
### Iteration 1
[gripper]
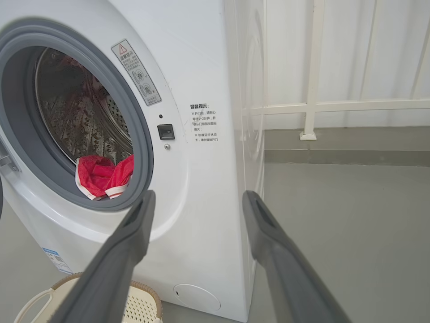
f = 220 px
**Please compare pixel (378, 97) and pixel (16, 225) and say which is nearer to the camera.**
Pixel (16, 225).

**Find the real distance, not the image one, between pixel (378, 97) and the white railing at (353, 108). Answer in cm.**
Approximately 9.3 cm.

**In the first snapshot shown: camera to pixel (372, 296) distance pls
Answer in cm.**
Approximately 50.6 cm.


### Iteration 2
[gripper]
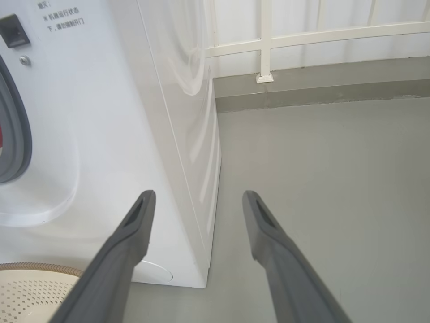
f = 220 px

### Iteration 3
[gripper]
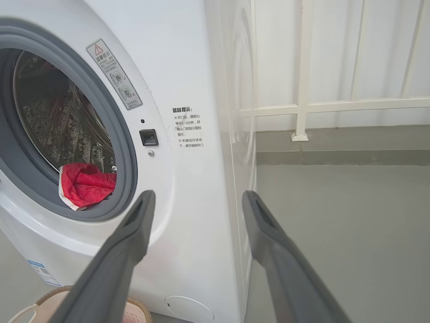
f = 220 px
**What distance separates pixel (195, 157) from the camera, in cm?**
Approximately 24.9 cm.

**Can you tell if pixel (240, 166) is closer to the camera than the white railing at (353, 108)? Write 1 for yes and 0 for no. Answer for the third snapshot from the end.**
1


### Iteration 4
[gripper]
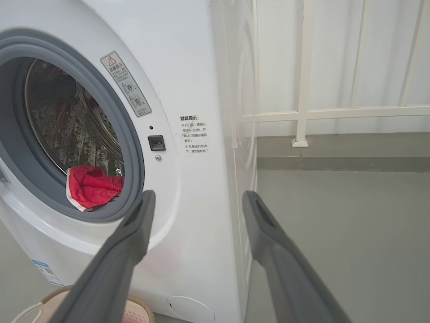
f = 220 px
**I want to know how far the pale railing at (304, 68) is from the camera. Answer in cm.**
Approximately 88.2 cm.

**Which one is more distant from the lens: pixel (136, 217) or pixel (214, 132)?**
Pixel (214, 132).

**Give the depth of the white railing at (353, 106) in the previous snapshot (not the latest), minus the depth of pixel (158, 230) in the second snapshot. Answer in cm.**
66.0 cm.

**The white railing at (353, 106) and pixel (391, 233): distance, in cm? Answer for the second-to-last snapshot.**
Approximately 51.7 cm.


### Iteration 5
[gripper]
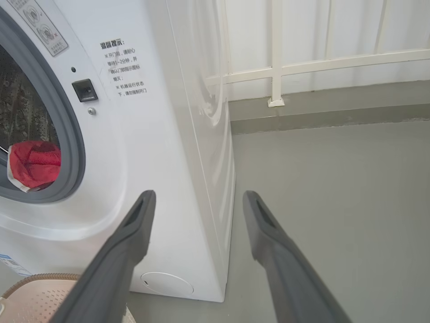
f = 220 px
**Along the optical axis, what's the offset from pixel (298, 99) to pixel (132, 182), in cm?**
Approximately -76.9 cm.

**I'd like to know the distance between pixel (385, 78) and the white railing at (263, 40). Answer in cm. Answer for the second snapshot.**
Approximately 46.8 cm.

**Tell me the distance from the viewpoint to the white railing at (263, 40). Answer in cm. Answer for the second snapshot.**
Approximately 83.3 cm.


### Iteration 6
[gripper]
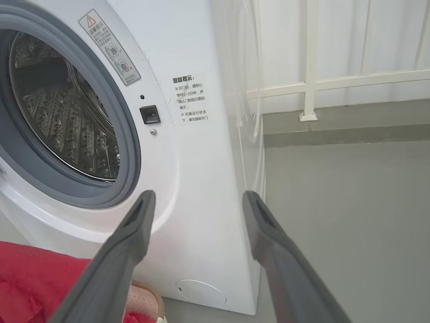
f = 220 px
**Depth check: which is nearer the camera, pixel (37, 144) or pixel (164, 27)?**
Pixel (164, 27).

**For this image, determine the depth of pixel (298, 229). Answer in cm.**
Approximately 63.1 cm.

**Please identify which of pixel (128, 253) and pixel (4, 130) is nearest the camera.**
Pixel (128, 253).

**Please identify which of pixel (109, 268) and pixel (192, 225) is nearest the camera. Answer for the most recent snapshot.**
Pixel (109, 268).

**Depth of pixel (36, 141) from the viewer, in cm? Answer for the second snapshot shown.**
Approximately 21.9 cm.

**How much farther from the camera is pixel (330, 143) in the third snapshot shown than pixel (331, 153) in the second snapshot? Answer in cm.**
31.0 cm.

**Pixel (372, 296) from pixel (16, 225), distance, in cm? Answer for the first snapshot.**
Approximately 117.1 cm.

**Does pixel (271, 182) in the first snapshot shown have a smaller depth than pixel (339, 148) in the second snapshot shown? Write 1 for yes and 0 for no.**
0

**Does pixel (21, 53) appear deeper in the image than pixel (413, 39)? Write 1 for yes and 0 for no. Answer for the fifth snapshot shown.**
0

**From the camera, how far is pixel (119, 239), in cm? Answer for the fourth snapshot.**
Approximately 7.0 cm.

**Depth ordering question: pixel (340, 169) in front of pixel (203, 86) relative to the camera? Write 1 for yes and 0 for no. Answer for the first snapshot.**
0

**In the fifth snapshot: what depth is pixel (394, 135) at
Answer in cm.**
Approximately 83.5 cm.

